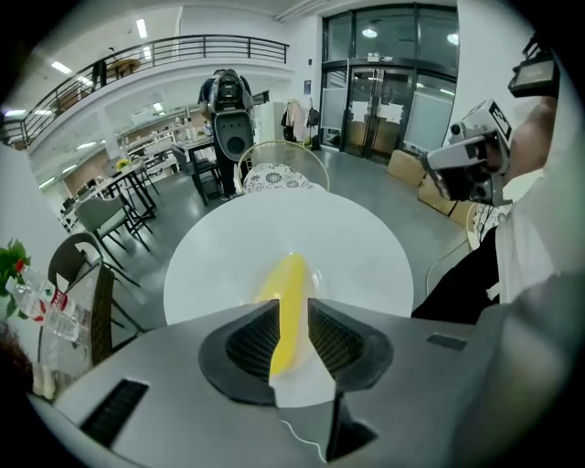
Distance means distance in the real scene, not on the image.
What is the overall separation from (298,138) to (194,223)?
4.010m

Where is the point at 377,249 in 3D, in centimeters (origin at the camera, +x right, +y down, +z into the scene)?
(17.2, 3.7, 25.8)

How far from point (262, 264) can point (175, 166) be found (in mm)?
4475

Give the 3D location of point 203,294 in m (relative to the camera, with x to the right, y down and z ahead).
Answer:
(-0.155, 0.107, 0.199)

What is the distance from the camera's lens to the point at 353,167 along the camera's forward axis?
9.004 ft

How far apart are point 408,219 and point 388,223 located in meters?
0.370

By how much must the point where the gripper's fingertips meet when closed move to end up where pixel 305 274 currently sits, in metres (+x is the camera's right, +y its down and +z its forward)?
(0.009, 0.009, 0.087)

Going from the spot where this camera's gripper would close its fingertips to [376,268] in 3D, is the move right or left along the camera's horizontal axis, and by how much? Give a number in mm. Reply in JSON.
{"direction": "right", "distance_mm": 142}

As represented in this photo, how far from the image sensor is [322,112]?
342.4 cm

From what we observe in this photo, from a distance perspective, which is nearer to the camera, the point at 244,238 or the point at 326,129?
the point at 244,238

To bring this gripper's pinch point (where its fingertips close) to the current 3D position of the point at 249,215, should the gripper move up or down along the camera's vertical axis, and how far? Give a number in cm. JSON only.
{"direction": "up", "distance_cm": 9.7}

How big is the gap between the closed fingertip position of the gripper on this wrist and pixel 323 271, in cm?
12.7

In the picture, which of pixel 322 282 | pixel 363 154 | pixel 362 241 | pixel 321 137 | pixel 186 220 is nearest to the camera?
pixel 322 282

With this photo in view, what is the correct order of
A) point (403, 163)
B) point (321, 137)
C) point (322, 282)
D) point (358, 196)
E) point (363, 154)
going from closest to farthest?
point (322, 282) → point (358, 196) → point (403, 163) → point (363, 154) → point (321, 137)

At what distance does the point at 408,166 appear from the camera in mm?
2184

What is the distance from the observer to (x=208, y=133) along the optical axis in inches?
58.28

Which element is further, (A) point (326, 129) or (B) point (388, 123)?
(A) point (326, 129)

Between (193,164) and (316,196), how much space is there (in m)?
1.625

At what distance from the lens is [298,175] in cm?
87.0

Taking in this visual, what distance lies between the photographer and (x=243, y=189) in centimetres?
65.4

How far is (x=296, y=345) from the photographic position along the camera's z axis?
144 millimetres

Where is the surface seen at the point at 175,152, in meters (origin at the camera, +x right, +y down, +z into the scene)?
(-1.304, -0.883, 1.116)

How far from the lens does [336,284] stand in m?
0.210

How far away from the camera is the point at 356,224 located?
12.56 inches

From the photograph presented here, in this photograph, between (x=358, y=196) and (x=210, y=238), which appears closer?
(x=210, y=238)

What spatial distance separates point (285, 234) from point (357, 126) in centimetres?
430.3

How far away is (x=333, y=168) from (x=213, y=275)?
2978 mm
